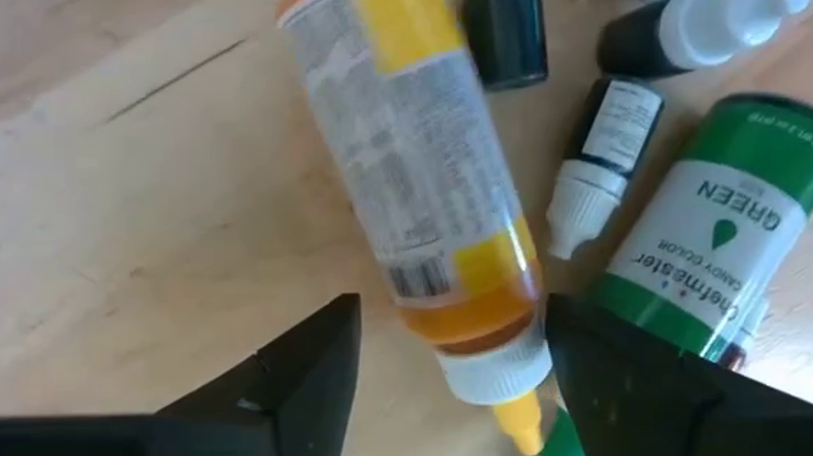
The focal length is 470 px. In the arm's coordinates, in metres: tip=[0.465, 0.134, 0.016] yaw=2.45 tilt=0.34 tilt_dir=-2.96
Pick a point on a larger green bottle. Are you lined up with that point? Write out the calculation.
Larger green bottle: pixel (717, 256)
Going straight down, the gripper lands at: (465, 320)
Error right in the picture ≈ 0.059 m
Error up in the picture ≈ 0.015 m
Picture right, in the arm's axes = (cos(yaw), sin(yaw)) = (cos(2.45), sin(2.45)) = (-0.770, 0.638)
Picture up, in the arm's axes = (-sin(yaw), cos(yaw)) = (-0.638, -0.770)
Move = error right * picture right + error up * picture up = 0.059 * (-0.770, 0.638) + 0.015 * (-0.638, -0.770) = (-0.055, 0.026) m
Target = tip + move = (0.465, 0.134) + (-0.055, 0.026) = (0.410, 0.160) m
Length of the move = sqrt((-0.055)^2 + 0.026^2) = 0.061 m
Lined up (within 0.02 m)? 0.061 >= 0.02, so no
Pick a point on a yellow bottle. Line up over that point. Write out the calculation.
Yellow bottle: pixel (415, 199)
Going straight down, the gripper lands at: (465, 320)
Error right in the picture ≈ -0.014 m
Error up in the picture ≈ 0.028 m
Picture right, in the arm's axes = (cos(yaw), sin(yaw)) = (cos(2.45), sin(2.45)) = (-0.770, 0.638)
Picture up, in the arm's axes = (-sin(yaw), cos(yaw)) = (-0.638, -0.770)
Move = error right * picture right + error up * picture up = -0.014 * (-0.770, 0.638) + 0.028 * (-0.638, -0.770) = (-0.007, -0.030) m
Target = tip + move = (0.465, 0.134) + (-0.007, -0.030) = (0.458, 0.104) m
Length of the move = sqrt((-0.007)^2 + (-0.030)^2) = 0.031 m
Lined up already (within 0.02 m)? 0.031 >= 0.02, so no
